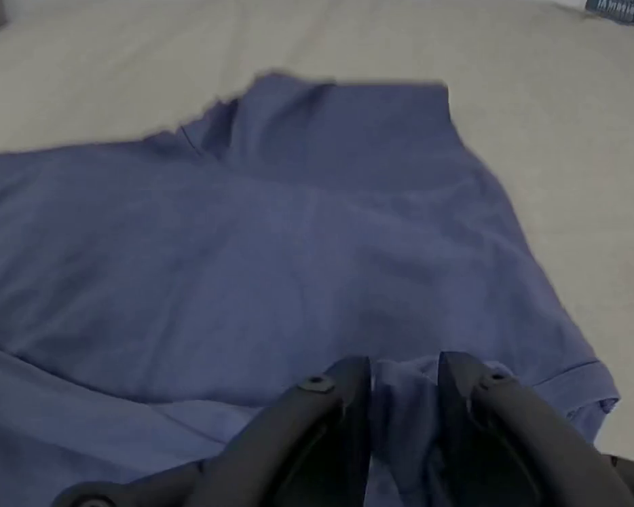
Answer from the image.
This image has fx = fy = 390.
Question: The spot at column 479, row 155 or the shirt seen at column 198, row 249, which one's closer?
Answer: The shirt seen at column 198, row 249 is nearer the lens.

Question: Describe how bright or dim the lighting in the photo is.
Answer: The lighting is rather dim and soft.

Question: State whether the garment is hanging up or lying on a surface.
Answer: It is lying spread out on a surface, with some wrinkles.

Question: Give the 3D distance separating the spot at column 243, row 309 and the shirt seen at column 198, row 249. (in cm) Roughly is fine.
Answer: ~5cm

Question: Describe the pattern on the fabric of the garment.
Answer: Plain, with no print

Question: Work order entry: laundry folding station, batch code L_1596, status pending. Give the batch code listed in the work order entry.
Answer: The batch code is L_1596.

